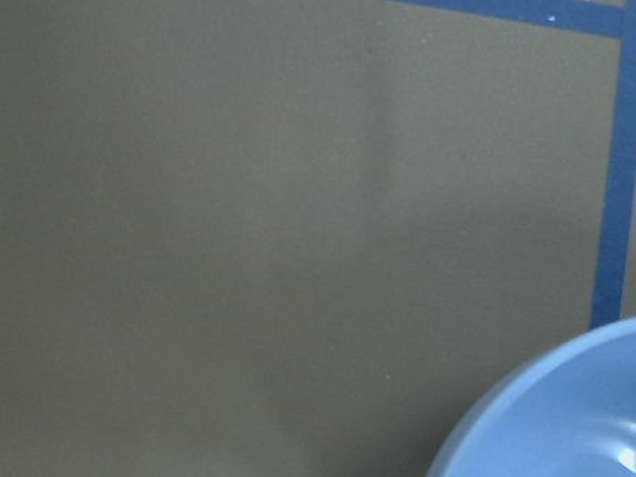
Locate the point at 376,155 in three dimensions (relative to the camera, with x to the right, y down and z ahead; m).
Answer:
(0.017, -0.024, 0.187)

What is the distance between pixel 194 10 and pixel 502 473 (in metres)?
0.157

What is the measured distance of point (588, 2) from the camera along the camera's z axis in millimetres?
193

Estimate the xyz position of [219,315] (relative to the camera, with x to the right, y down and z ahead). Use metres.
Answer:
(-0.028, 0.022, 0.183)

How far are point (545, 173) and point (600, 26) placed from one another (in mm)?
48

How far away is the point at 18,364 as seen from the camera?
0.584ft

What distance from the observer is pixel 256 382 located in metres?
0.184

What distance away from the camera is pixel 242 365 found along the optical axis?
18.4 cm

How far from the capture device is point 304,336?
0.608 ft

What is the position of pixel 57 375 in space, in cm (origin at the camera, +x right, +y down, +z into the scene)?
(-7.1, 3.7, 17.9)

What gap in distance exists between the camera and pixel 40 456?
0.179 m

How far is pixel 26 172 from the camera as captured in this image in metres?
0.178

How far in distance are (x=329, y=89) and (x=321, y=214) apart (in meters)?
0.036

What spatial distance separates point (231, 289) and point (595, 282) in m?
0.110

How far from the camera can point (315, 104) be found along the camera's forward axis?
0.608 feet

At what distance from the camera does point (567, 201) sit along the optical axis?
0.193 metres

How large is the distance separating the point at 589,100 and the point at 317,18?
0.086 meters

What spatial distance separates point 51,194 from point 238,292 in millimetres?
57
